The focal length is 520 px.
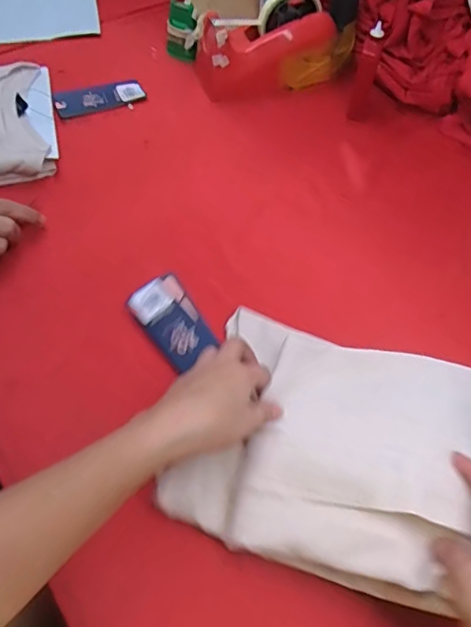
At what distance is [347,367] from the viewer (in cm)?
47.2

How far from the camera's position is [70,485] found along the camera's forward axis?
1.132 ft

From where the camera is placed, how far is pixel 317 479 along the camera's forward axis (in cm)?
41.2

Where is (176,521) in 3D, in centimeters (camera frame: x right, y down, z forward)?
(-4.9, 17.0, 42.3)

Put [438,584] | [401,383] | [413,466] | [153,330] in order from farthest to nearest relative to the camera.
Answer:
[153,330], [401,383], [413,466], [438,584]

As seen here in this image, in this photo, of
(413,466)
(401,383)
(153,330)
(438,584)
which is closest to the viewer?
(438,584)

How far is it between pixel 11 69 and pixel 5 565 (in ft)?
2.15

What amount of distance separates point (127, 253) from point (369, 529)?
1.166ft

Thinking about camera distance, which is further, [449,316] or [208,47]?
[208,47]

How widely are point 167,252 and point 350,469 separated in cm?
29.2

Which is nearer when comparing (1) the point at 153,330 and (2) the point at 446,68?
(1) the point at 153,330

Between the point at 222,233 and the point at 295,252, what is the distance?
0.09 meters

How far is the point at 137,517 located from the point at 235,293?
9.67 inches

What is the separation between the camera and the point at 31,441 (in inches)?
18.54

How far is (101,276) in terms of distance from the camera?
54.1cm

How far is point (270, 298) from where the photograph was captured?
567 millimetres

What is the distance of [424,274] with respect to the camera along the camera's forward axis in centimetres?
58.5

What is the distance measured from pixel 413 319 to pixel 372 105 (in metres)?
0.34

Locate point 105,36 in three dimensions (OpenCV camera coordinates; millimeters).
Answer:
(-202, -430, 799)

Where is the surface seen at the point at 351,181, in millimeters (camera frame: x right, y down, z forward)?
(146, -167, 646)

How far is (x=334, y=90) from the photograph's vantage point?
746 mm

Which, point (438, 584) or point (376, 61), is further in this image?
point (376, 61)

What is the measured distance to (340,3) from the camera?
2.335 feet
